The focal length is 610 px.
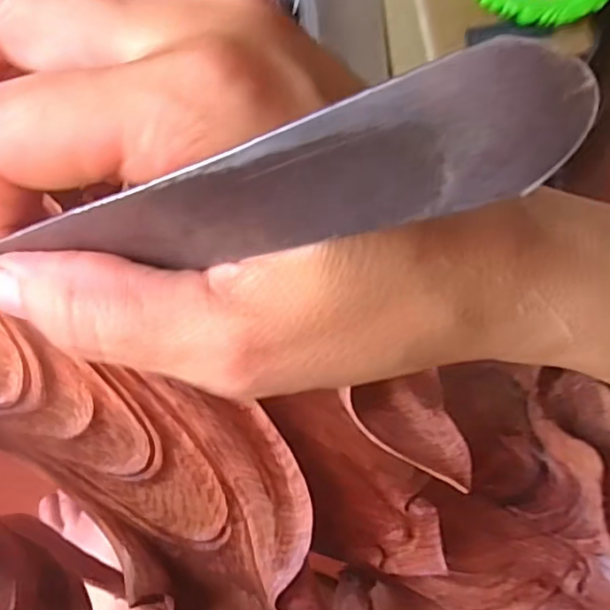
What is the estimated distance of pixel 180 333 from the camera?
0.358ft

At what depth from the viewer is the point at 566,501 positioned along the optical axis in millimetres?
275

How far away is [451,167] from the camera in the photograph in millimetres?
87

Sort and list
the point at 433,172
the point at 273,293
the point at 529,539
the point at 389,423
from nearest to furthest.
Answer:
the point at 433,172 → the point at 273,293 → the point at 389,423 → the point at 529,539

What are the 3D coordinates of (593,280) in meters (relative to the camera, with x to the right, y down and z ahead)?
(0.057, -0.005, 0.132)

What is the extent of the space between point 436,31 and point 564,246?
0.305 m

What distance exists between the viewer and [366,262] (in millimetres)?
108

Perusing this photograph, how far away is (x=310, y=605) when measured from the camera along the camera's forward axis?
21.6 centimetres

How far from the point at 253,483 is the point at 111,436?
0.049 meters

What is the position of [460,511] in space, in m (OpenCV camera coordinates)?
(0.060, 0.082, 0.259)

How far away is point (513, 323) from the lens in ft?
0.412

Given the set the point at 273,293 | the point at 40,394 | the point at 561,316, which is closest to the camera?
the point at 273,293

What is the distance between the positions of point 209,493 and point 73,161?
0.448 ft

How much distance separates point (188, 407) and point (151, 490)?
38 millimetres

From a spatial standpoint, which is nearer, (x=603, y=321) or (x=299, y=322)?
(x=299, y=322)

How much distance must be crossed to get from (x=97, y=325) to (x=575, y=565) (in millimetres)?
233

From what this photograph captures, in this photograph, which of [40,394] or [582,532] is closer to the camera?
[40,394]

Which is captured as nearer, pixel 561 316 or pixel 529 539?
pixel 561 316

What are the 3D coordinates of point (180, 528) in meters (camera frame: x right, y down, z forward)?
(-0.044, 0.077, 0.211)

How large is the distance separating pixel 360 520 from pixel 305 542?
3.4 centimetres

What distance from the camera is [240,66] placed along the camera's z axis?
0.095 m

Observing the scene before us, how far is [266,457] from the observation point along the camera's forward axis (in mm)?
207

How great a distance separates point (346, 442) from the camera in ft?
0.745
